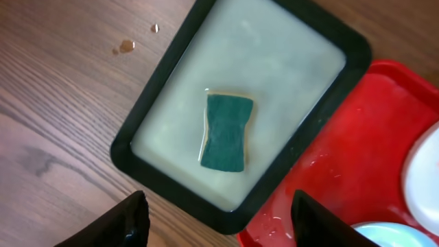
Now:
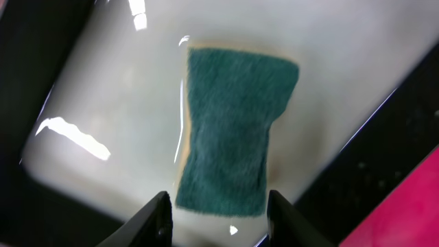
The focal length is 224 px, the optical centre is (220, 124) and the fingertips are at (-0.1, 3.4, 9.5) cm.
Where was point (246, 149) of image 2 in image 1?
[232, 137]
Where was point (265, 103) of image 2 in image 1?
[239, 117]
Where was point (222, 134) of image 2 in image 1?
[221, 130]
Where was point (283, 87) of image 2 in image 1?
[247, 110]
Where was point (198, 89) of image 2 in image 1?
[211, 111]
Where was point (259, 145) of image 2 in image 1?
[238, 135]
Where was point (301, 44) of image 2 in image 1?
[258, 91]
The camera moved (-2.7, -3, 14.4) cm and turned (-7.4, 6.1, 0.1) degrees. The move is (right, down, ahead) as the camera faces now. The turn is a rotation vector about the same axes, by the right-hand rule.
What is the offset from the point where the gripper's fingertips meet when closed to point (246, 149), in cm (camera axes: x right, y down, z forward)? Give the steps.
In image 1: (232, 137)
Lens distortion: small
Corrected for the turn = (232, 137) rotated by (7.4, -6.1, -0.1) degrees = (208, 108)
Parallax in y = 108 − 149 = -41 px
Pixels from centre = 108 − 124 = -16 px
Depth = (focal length × move down − pixels from centre × move ahead) ÷ parallax = (224 × (-3) − (-16) × 14.4) ÷ (-41) = (-672 − (-230.4)) ÷ (-41) = -441.6 ÷ (-41) = 10.8 cm
Right of the camera = (x − centre x) × depth ÷ focal length = (246 − 220) × 10.8 ÷ 224 = 1.3 cm
Down from the camera = (y − centre y) × depth ÷ focal length = (149 − 124) × 10.8 ÷ 224 = 1.2 cm
From the fingertips = (right, down, depth) − fingertips = (1.3, 1.2, 10.8) − (-0.1, 3.4, 9.5) = (1.4, -2.2, 1.3) cm
Between the fingers? no
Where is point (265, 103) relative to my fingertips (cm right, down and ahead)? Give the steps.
In image 1: (239, 117)
Lens distortion: small
Corrected for the turn = (239, 117) rotated by (7.4, -6.1, -0.1) degrees = (215, 88)
Parallax in x = 215 − 265 = -50 px
Pixels from centre = 215 − 220 = -5 px
Depth = (focal length × move right − pixels from centre × move ahead) ÷ parallax = (224 × (-2.7) − (-5) × 14.4) ÷ (-50) = (-604.8 − (-72)) ÷ (-50) = -532.8 ÷ (-50) = 10.7 cm
Right of the camera = (x − centre x) × depth ÷ focal length = (265 − 220) × 10.7 ÷ 224 = 2.1 cm
Down from the camera = (y − centre y) × depth ÷ focal length = (103 − 124) × 10.7 ÷ 224 = -1.0 cm
From the fingertips = (right, down, depth) − fingertips = (2.1, -1.0, 10.7) − (-0.1, 3.4, 9.5) = (2.2, -4.4, 1.2) cm
Between the fingers? no
